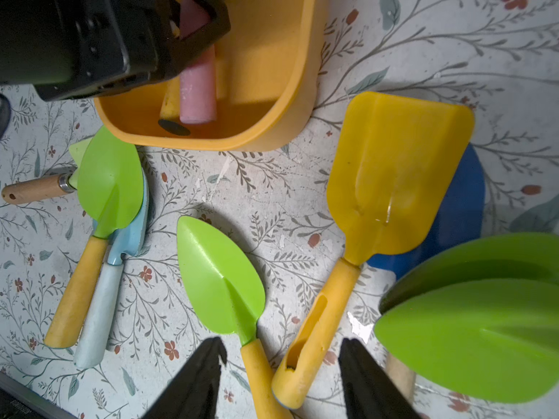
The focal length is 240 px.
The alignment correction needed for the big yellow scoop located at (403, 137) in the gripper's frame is 7.1 cm right and 6.0 cm up.
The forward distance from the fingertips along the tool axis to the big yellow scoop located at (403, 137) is 8.7 cm.
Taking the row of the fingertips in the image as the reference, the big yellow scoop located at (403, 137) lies above it.
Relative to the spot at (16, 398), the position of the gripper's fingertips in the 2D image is higher.
